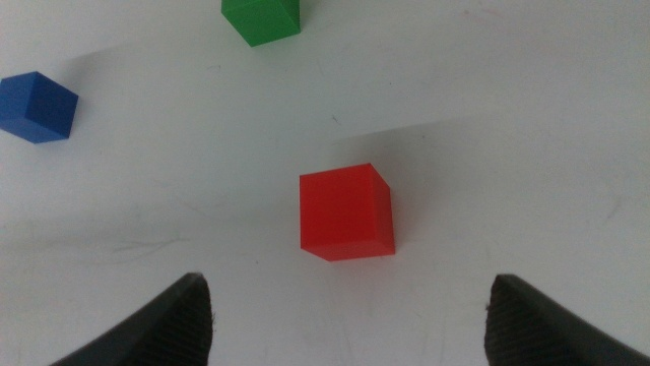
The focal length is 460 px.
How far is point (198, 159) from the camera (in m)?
0.41
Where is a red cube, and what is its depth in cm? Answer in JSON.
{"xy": [346, 215], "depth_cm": 27.0}
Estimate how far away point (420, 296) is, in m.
0.30
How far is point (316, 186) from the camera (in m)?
0.28
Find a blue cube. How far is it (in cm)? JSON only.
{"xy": [37, 102], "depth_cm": 44.7}
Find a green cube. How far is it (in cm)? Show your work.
Location: (265, 19)
Edge pixels: (231, 23), (299, 23)
Apparent size = 299 - 231 = 68 px
True size: about 5.9 cm
Distance from the camera = focal length * true size / apparent size = 460 * 5.9 / 68 = 39.9 cm
